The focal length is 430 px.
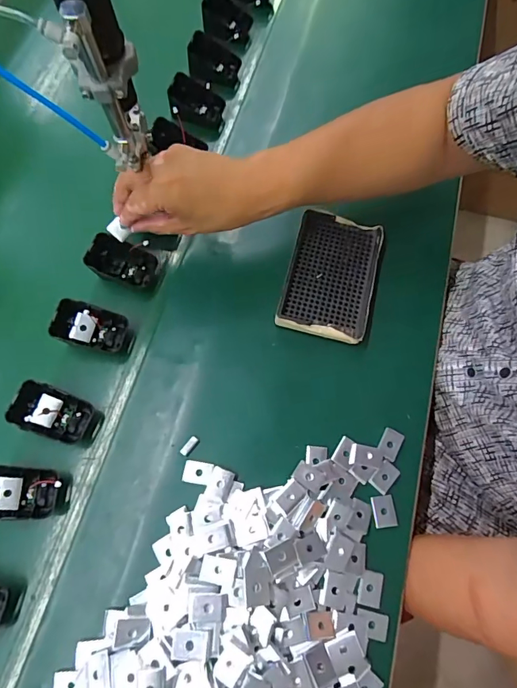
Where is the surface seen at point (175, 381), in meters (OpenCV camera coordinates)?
(-0.085, 0.038, 0.440)

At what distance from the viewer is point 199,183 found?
1.250 ft

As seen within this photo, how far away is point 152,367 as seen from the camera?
443 mm

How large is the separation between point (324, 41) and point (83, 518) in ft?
2.490

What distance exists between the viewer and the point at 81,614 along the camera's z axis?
0.367 metres

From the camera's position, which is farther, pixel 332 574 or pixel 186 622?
pixel 332 574

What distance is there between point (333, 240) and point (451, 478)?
31.8 cm

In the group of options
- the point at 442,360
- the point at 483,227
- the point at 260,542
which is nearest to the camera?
the point at 260,542

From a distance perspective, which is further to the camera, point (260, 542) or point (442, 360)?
point (442, 360)

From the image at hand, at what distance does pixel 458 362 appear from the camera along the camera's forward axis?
43.4 centimetres

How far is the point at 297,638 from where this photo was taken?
1.153ft

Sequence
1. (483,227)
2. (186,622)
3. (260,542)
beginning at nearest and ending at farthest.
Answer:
(186,622)
(260,542)
(483,227)

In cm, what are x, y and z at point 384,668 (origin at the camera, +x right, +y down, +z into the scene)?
(10.7, 27.5, 35.7)

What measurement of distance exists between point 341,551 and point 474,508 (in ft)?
0.692

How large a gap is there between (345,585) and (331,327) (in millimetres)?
242

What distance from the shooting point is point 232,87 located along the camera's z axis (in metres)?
0.589

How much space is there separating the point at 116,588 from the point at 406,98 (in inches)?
20.46

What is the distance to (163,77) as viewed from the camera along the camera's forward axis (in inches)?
66.27

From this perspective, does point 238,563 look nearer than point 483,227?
Yes

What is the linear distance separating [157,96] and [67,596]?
6.003 ft

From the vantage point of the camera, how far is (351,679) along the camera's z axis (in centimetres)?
34.8

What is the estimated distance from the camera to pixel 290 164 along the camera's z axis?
1.301 feet

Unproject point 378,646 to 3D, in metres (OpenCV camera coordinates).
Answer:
(0.104, 0.260, 0.362)
